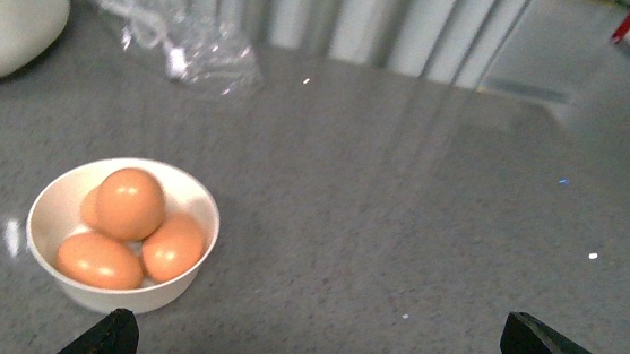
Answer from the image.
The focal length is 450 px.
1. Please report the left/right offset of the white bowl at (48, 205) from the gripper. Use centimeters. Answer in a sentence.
To line the gripper up with the white bowl at (48, 205), it needs to move 15.8 cm left.
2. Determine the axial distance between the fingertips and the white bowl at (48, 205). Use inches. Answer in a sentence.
Only counting the approach direction, the white bowl at (48, 205) is forward of the fingertip plane by 7.3 in.
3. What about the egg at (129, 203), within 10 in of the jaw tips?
yes
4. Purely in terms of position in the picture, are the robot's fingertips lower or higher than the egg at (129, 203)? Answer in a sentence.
In the picture, the robot's fingertips appear lower than the egg at (129, 203).
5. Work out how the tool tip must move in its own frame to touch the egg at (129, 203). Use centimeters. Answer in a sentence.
Using the gripper's own axes, the move from the fingertips to the egg at (129, 203) is 9.7 cm left, 5.7 cm down and 16.6 cm forward.
